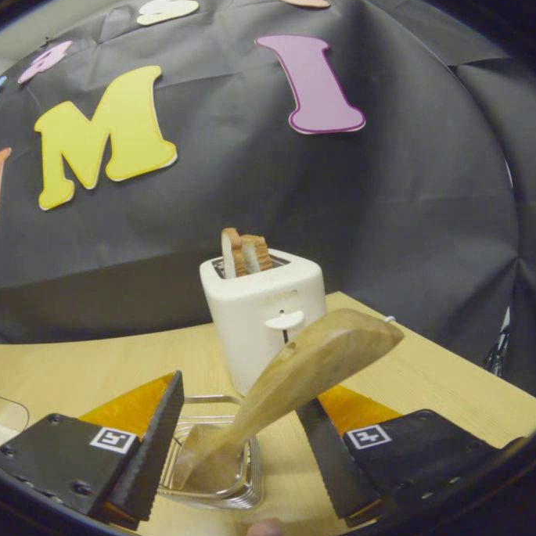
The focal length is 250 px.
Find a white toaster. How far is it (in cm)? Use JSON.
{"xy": [264, 312], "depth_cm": 23.9}
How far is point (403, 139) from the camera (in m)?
0.387
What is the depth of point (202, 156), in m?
0.414
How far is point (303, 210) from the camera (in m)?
0.450
